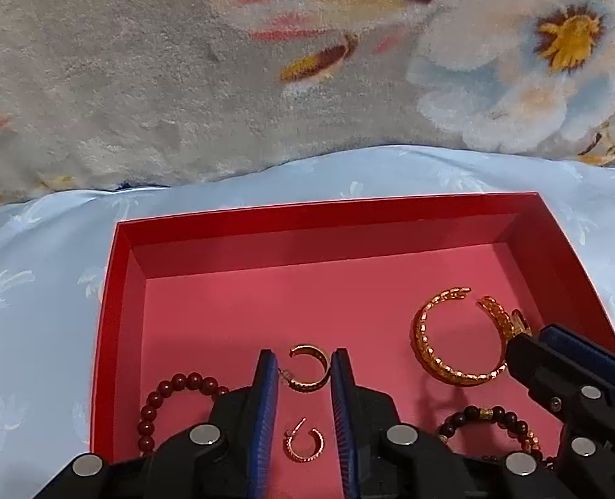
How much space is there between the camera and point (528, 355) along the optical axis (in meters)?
0.125

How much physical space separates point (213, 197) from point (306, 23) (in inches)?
5.73

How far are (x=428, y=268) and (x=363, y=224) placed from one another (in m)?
0.053

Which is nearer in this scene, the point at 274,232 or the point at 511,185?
the point at 274,232

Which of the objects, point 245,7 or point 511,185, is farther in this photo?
point 511,185

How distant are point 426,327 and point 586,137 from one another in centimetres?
29.2

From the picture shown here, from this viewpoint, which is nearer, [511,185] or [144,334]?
[144,334]

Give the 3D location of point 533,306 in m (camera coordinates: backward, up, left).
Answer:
(-0.212, -0.035, -0.141)

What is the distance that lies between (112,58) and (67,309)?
0.165 m

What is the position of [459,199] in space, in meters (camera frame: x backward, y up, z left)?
(-0.203, 0.028, -0.084)

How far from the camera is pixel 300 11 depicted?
8.18 inches

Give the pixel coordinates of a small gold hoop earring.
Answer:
(310, 386)

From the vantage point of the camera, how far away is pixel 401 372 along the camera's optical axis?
0.617ft

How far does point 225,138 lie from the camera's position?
292 mm

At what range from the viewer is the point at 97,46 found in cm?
20.2

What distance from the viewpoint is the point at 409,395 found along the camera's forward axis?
181 mm

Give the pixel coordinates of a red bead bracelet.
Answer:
(175, 392)

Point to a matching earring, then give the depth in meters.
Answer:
[302, 440], 0.166 meters

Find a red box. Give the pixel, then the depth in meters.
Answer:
(328,212), 0.196 meters

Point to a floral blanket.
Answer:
(112, 6)

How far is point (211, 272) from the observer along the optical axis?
21.7cm

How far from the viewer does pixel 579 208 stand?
26.5 cm
